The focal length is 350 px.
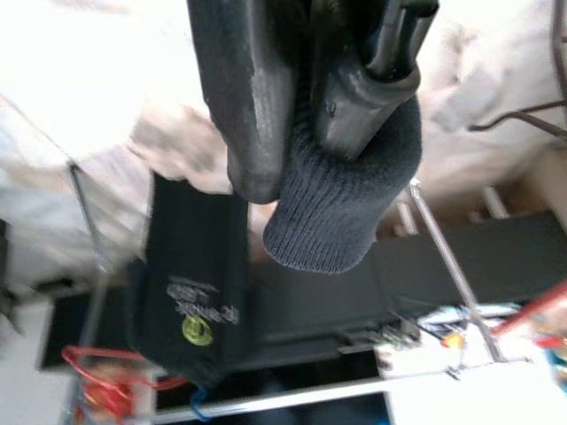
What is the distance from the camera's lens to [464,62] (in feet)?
3.337

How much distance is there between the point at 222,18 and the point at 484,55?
1.173 meters

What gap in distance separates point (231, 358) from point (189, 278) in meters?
0.252

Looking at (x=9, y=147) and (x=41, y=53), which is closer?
(x=41, y=53)

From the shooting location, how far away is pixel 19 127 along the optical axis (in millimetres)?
1049

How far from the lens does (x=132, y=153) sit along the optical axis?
3.921 feet

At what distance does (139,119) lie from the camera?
1.065 m

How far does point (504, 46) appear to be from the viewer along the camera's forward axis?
3.224ft

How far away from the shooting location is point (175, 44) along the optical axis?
876 millimetres

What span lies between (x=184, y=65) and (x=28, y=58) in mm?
382

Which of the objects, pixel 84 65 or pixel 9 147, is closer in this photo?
pixel 84 65

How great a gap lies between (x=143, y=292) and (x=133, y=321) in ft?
0.265

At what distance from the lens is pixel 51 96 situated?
96.7cm

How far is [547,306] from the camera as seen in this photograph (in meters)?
0.779

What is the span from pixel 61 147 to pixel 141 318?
652 mm

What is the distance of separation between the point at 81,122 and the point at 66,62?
0.205m

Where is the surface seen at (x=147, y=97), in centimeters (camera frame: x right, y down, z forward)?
(-39.0, -34.8, 100.1)

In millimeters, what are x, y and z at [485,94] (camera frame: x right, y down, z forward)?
(661, -411, 1142)

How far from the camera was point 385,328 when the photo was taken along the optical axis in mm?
1411

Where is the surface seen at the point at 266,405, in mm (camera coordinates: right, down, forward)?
(-46, 487, 912)

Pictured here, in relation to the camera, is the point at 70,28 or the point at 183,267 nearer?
the point at 70,28
